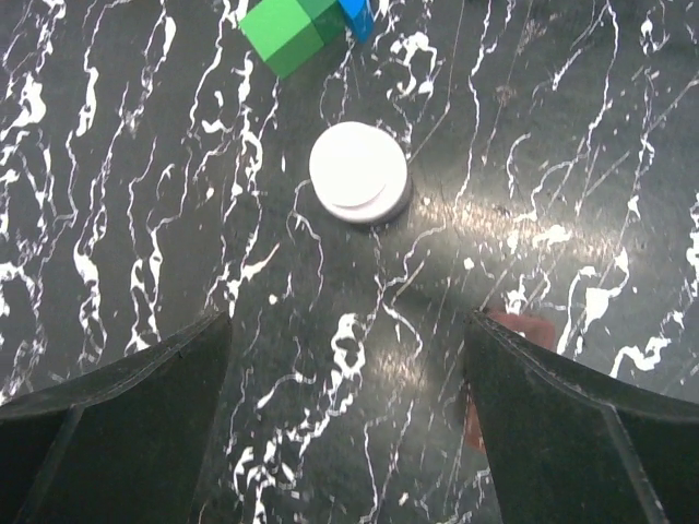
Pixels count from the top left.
Any idea how wide the white cap at 357,168 is?
A. 51 millimetres B. 108 millimetres
A.
Where along the depth axis is the white cap at 357,168, counting from the camera?
A. 200 millimetres B. 863 millimetres C. 416 millimetres
A.
